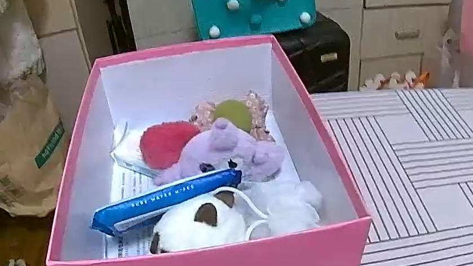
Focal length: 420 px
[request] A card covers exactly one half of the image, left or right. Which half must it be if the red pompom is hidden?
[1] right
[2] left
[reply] 2
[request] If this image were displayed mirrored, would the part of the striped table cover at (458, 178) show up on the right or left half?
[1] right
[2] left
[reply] 2
